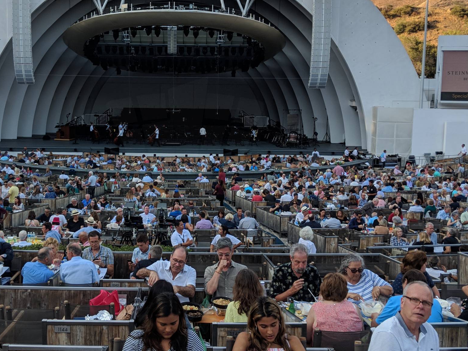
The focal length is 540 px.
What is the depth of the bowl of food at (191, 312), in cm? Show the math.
Edge pixels: (189, 302), (198, 321)
Actual size ≈ 18.3 cm
Size in the image = sqrt((198 - 189)^2 + (321 - 302)^2) = 21 px
Depth = focal length * actual size / size in the image = 540 * 18.3 / 21 = 470.6 cm
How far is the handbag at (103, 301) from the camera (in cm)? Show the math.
Edge pixels: (90, 305), (122, 305)
Actual size ≈ 30.1 cm
Size in the image = 122 - 90 = 32 px
Depth = focal length * actual size / size in the image = 540 * 30.1 / 32 = 507.9 cm
